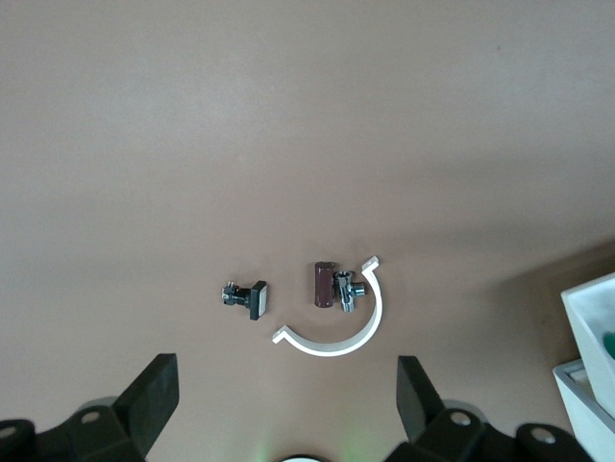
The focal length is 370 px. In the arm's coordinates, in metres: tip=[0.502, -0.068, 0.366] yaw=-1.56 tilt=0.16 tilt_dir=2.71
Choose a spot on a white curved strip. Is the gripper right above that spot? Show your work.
White curved strip: at (344, 346)
Going straight down, the gripper lands at: (321, 217)
Error right in the picture ~ 0.033 m
Error up in the picture ~ -0.195 m
Picture right, in the arm's axes = (cos(yaw), sin(yaw)) = (cos(-1.56), sin(-1.56)) = (0.011, -1.000)
Picture up, in the arm's axes = (-sin(yaw), cos(yaw)) = (1.000, 0.011)
Move = error right * picture right + error up * picture up = 0.033 * (0.011, -1.000) + (-0.195) * (1.000, 0.011) = (-0.195, -0.035) m
New position = tip + move = (0.502, -0.068) + (-0.195, -0.035) = (0.307, -0.103) m
Length of the move = sqrt((-0.195)**2 + (-0.035)**2) = 0.198 m
Lined up (within 0.02 m)? 0.198 >= 0.02, so no
